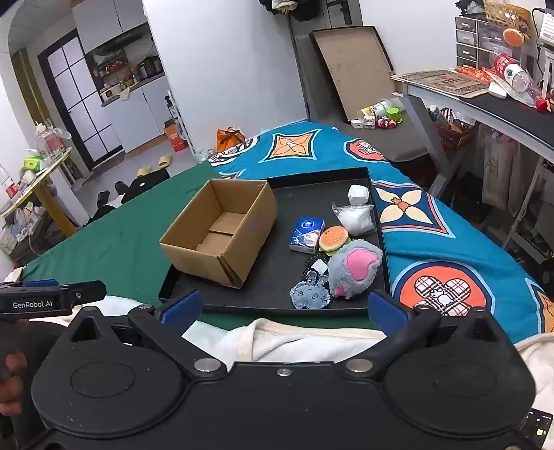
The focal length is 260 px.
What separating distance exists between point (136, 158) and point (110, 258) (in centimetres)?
221.4

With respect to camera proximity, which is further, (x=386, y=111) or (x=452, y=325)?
(x=386, y=111)

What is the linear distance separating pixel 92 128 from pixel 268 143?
286.0 cm

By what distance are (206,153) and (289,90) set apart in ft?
2.42

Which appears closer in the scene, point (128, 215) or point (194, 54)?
point (128, 215)

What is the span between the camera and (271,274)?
1.412ft

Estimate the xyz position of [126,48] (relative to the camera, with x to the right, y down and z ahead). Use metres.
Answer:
(-1.760, -2.002, 1.945)

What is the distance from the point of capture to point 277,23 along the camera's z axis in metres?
1.29

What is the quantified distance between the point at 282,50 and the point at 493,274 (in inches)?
67.74

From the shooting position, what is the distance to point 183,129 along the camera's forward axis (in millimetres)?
1787

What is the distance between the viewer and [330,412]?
41 mm

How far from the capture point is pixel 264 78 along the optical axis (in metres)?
1.51

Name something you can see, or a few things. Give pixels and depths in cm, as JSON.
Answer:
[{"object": "black tray", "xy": [346, 308], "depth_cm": 35.3}, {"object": "empty cardboard box", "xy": [221, 232], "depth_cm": 51.5}]

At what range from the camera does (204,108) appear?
1.48 meters

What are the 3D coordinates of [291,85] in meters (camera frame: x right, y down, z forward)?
(0.049, -1.001, 1.623)

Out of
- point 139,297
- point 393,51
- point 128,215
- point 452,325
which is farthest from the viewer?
point 393,51

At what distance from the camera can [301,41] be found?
756mm

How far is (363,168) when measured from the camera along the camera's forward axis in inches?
20.90
